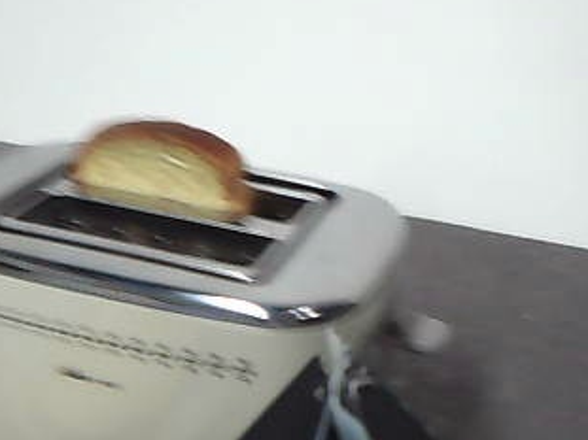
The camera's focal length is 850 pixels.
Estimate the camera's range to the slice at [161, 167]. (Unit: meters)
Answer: Approximately 0.460 m
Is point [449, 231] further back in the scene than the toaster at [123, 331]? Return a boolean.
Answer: True
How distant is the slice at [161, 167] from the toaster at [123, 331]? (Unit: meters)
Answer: Approximately 0.098 m
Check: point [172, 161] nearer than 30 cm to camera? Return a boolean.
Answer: False
